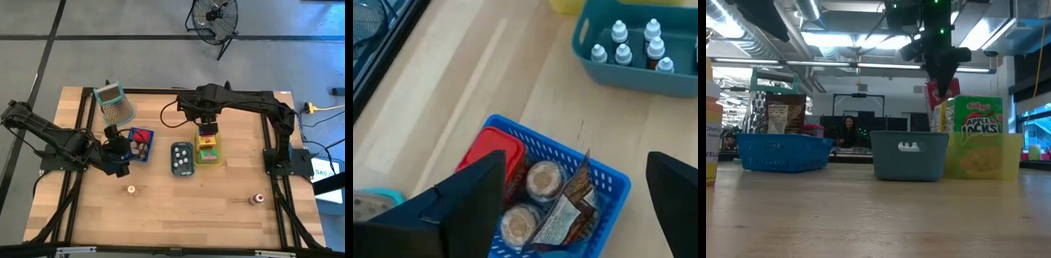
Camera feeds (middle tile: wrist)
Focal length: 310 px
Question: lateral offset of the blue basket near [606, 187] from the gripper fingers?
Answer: Close to 0.043 m right.

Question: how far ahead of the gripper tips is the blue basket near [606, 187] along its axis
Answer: Approximately 0.140 m.

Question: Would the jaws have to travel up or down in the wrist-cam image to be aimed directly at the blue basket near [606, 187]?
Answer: Direction: down.

